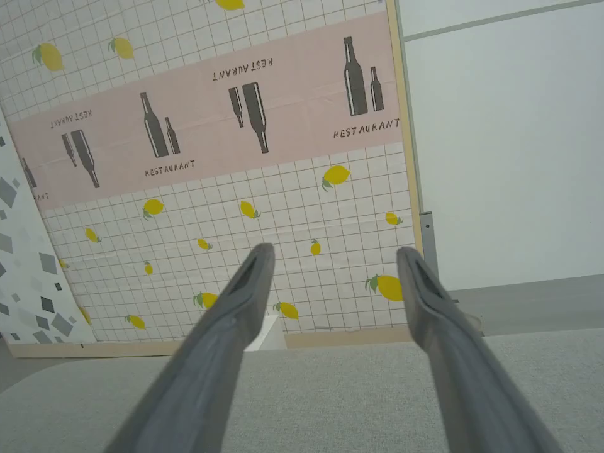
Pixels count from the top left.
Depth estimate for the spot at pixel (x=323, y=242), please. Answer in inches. About 35.6 in.
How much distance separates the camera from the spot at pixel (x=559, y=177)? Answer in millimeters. About 862 mm.
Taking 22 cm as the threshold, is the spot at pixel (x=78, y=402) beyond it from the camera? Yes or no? Yes.
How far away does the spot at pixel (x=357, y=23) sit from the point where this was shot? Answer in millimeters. About 735 mm.
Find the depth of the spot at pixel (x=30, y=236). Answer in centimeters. About 116.1 cm.
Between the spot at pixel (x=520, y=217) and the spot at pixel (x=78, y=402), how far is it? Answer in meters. About 1.138 m.
